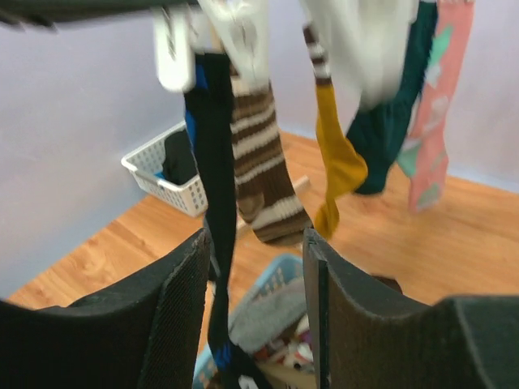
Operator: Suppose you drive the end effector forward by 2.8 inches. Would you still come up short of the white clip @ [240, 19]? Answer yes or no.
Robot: yes
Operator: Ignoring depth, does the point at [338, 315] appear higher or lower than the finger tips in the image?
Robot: lower
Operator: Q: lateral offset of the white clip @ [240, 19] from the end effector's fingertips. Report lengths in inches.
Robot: left by 0.4 inches
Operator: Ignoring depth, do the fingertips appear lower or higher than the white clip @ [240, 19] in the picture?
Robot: lower
